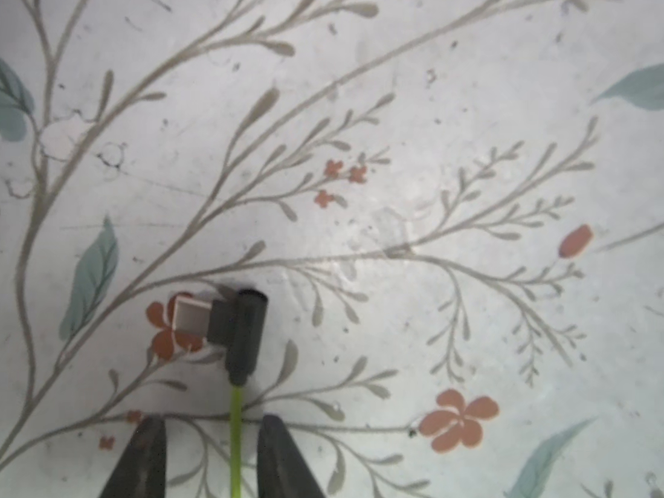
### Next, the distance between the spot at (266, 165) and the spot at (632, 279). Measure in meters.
Approx. 0.089m

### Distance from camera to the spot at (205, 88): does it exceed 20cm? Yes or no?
No

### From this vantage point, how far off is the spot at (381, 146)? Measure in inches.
Approx. 3.6in

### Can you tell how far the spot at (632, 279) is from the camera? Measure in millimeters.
Approx. 117mm

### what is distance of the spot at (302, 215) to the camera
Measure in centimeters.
Approx. 9.1cm

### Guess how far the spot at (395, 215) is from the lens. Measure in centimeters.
Approx. 9.7cm

